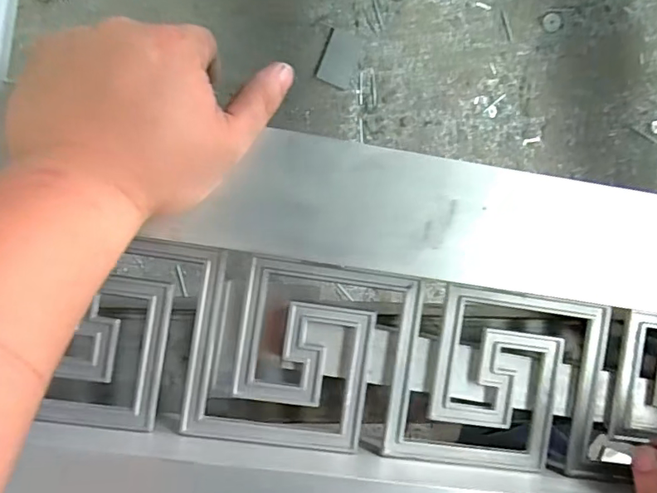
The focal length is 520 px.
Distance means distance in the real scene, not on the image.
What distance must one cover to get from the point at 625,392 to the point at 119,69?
0.364 meters

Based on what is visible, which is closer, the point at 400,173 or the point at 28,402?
the point at 28,402

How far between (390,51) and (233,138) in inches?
24.76

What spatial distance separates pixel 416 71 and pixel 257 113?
60.9 cm

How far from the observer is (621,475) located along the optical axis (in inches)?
13.42

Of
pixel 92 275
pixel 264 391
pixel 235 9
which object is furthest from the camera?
pixel 235 9

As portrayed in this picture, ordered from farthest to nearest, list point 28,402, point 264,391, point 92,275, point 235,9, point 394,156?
point 235,9 > point 264,391 > point 394,156 > point 92,275 > point 28,402

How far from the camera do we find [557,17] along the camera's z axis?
829 millimetres

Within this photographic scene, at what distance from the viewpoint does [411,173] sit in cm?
28.9

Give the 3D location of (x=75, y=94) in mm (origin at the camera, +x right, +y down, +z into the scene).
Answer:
(-116, -70, 236)

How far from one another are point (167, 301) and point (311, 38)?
600mm

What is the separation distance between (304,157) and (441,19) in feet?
2.116

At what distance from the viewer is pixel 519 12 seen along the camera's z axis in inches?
32.50

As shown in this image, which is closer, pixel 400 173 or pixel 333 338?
pixel 400 173

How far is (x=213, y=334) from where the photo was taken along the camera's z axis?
32.1 cm

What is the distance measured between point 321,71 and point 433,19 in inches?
7.82

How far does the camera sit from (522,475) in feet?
1.115

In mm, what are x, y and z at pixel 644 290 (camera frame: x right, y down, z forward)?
(207, 29, 337)

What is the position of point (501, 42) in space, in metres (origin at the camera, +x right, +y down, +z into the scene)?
(0.275, -0.324, 0.820)

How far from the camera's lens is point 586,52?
0.836 m

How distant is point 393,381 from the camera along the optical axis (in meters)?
0.330

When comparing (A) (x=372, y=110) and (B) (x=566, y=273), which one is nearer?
(B) (x=566, y=273)

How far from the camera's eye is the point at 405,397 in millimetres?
329
